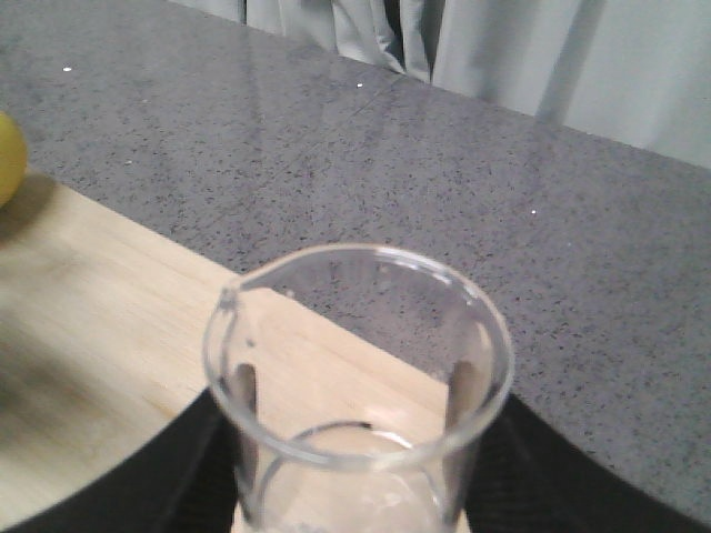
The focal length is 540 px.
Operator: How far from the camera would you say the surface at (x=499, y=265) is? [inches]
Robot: About 14in.
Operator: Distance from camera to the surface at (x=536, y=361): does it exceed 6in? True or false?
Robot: true
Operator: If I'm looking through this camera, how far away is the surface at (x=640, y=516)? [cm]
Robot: Around 6cm.
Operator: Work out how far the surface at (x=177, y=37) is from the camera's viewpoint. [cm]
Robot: Its depth is about 58cm.
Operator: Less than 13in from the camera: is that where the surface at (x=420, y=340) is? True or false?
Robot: true
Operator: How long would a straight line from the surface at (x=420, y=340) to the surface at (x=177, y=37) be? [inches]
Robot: Around 21in, point to point.
